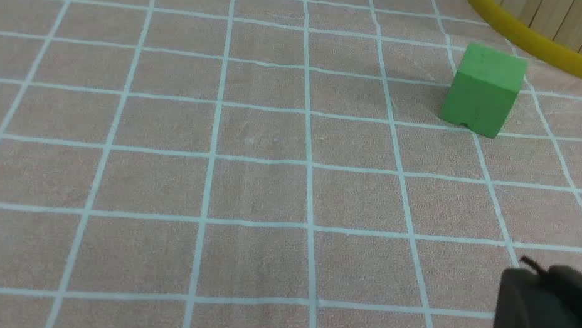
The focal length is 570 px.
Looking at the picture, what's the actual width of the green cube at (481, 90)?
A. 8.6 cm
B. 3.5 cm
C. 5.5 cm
B.
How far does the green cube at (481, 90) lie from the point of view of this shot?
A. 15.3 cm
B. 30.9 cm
B.
